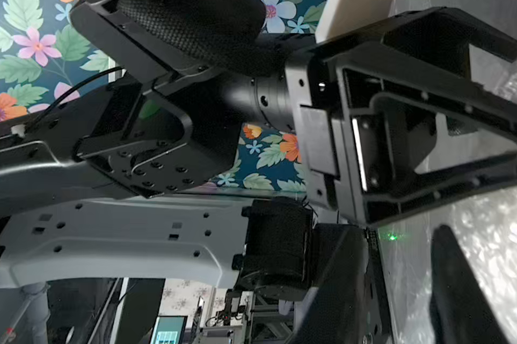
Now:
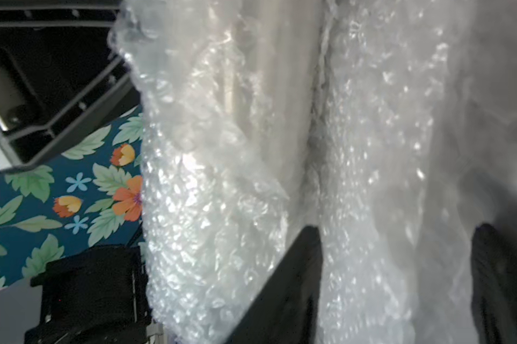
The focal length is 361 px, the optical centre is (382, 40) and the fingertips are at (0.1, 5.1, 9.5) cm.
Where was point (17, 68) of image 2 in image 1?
[387, 132]
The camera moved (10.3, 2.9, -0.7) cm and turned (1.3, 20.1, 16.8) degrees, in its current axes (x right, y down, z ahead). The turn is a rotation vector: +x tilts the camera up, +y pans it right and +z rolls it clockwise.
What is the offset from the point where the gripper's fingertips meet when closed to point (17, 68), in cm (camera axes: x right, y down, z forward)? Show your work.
Same point in image 1: (387, 132)
Lens distortion: small
With the camera's turn undone = (387, 132) rotated by (-1.3, -20.1, -16.8) degrees = (287, 159)
Shift in x = 287 - 17 = 270 px
Pixels from centre = 287 - 382 = -95 px
Depth = (focal length × move right - pixels from centre × move ahead) / shift = (361 × 10.3 - (-95) × (-0.7)) / 270 = (3718.3 - 66.5) / 270 = 3651.8 / 270 = 13.5 cm
Right of the camera = (x - centre x) × depth / focal length = (17 - 382) × 13.5 / 361 = -13.6 cm
Down from the camera = (y - centre y) × depth / focal length = (68 - 40) × 13.5 / 361 = 1.0 cm
From the fingertips = (right, down, depth) - fingertips = (-13.6, 1.0, 13.5) - (0.1, 5.1, 9.5) = (-13.7, -4.1, 4.0) cm
Would closing now pinch that exact spot? no
